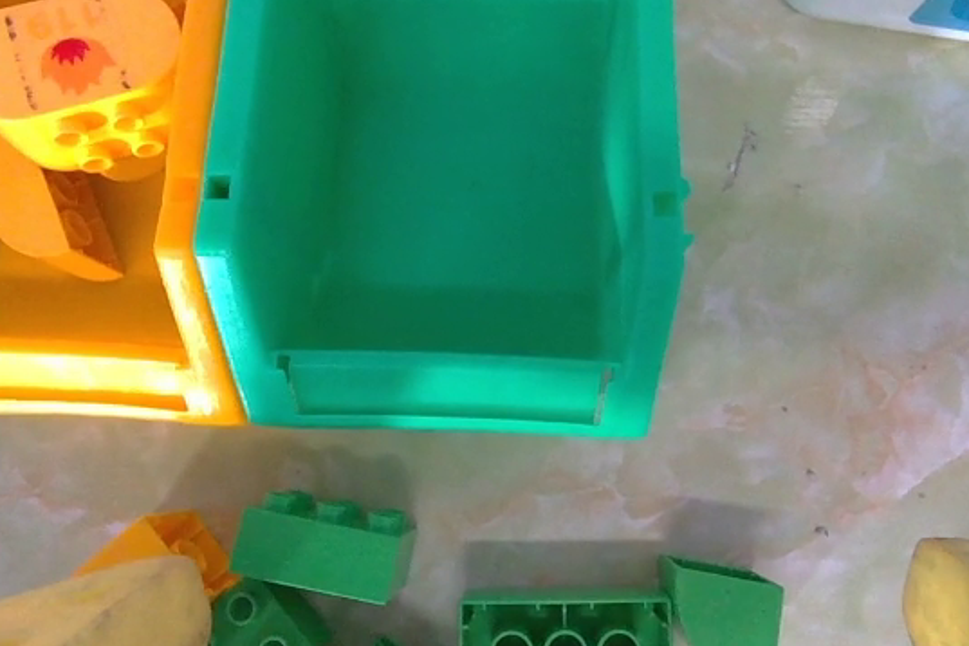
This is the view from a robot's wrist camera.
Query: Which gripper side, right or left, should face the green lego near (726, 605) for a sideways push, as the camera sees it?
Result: right
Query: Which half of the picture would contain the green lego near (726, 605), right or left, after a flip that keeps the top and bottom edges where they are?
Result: left
